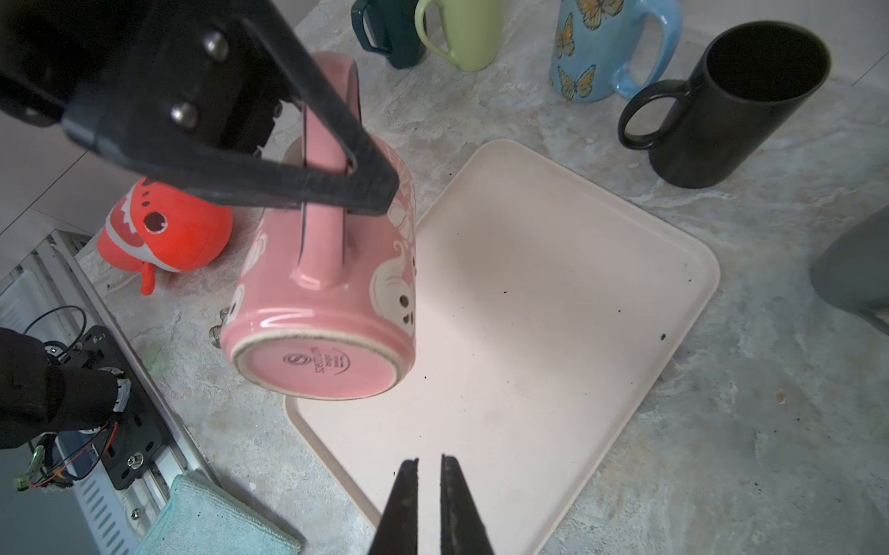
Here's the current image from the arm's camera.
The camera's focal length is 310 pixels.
If only the right half of the picture were kept, would the black mug at pixel (764, 66) be cropped out?
=> no
To push the black mug at pixel (764, 66) away from the gripper, which side of it should your hand go on, right or left, as seen from the camera?
=> left
